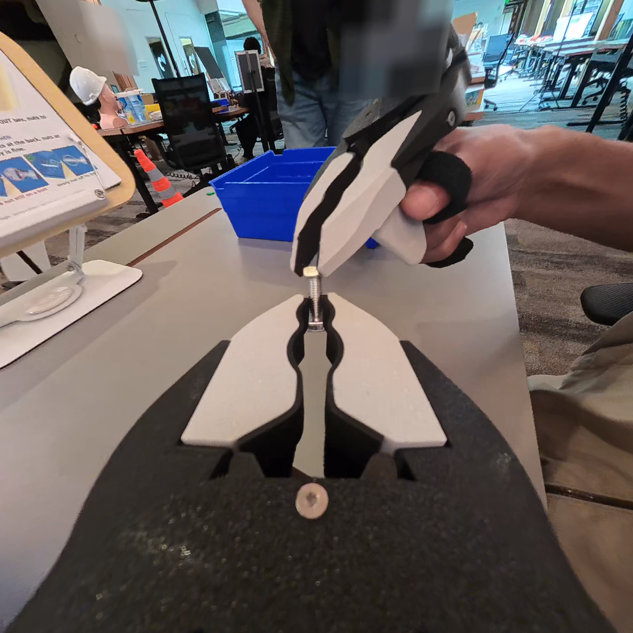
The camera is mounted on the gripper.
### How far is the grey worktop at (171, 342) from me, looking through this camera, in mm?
Roughly 313 millimeters

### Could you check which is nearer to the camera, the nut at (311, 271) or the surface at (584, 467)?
The nut at (311, 271)

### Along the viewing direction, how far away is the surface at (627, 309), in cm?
Roughly 32.2 centimeters

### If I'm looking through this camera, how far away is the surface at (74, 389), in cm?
Roughly 27.8 centimeters

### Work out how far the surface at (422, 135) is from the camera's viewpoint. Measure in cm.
Roughly 11.8 centimeters

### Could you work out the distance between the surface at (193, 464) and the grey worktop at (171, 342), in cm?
Roughly 29.3 centimeters

